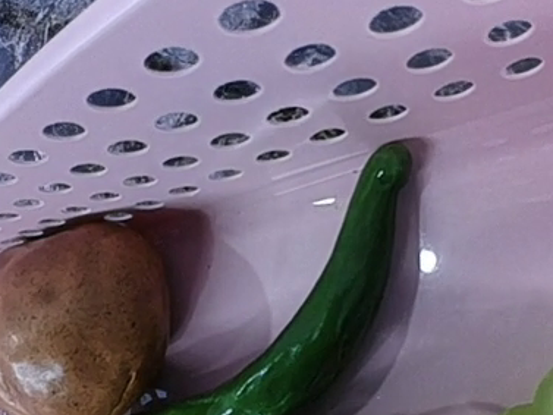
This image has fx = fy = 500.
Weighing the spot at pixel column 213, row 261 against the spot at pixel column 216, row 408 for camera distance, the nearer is the spot at pixel column 216, row 408.
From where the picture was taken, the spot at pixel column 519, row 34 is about 7 cm away.
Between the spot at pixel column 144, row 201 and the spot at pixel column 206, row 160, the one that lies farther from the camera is the spot at pixel column 144, row 201.
